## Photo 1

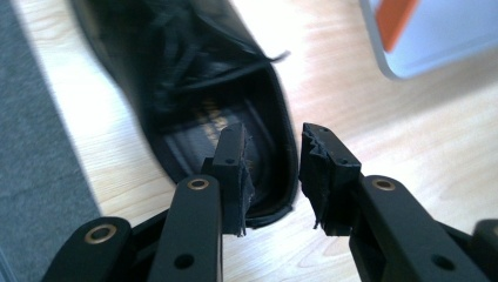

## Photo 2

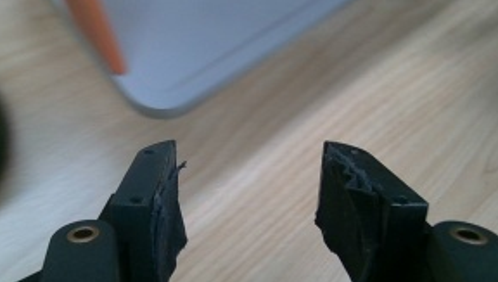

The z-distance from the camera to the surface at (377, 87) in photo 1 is 0.259 m.
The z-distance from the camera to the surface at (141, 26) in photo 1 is 0.199 m.
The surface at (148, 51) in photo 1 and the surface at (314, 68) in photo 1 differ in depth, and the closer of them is the surface at (148, 51) in photo 1.
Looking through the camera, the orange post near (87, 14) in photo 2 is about 0.162 m away.
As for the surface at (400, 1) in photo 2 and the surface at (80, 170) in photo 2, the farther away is the surface at (400, 1) in photo 2.
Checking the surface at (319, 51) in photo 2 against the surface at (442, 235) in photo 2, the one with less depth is the surface at (442, 235) in photo 2.
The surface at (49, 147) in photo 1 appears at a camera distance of 0.813 m.
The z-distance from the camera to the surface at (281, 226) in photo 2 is 0.195 m.
